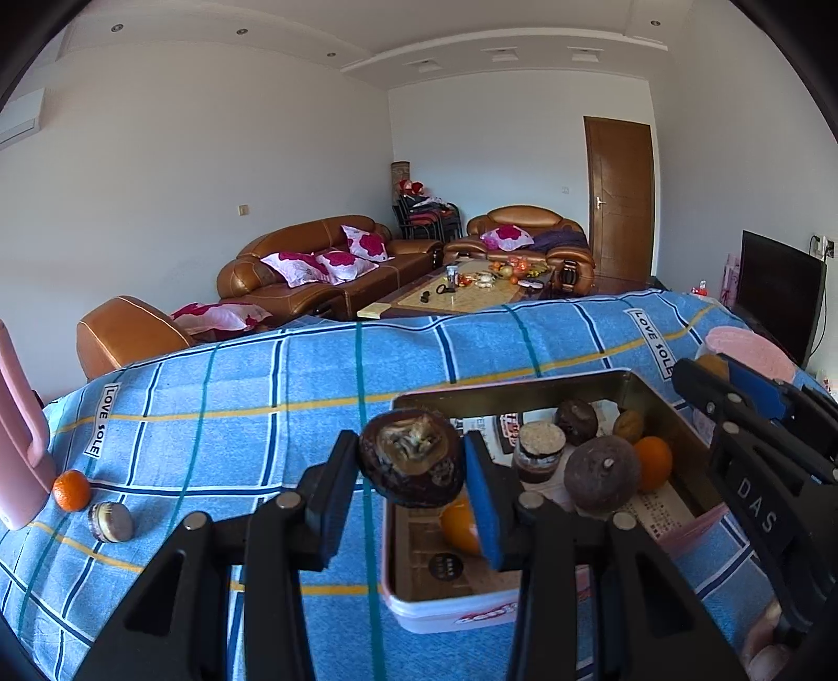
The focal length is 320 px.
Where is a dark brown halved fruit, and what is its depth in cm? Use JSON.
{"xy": [411, 459], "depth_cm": 10.4}
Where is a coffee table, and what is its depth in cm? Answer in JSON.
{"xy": [461, 291], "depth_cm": 165.9}
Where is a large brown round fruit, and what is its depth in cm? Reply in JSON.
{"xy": [602, 474], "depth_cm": 14.2}
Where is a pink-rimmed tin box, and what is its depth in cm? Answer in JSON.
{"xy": [445, 613], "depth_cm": 9.8}
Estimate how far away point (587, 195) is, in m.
3.165
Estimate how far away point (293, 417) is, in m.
0.258
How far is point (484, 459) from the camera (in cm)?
10.1
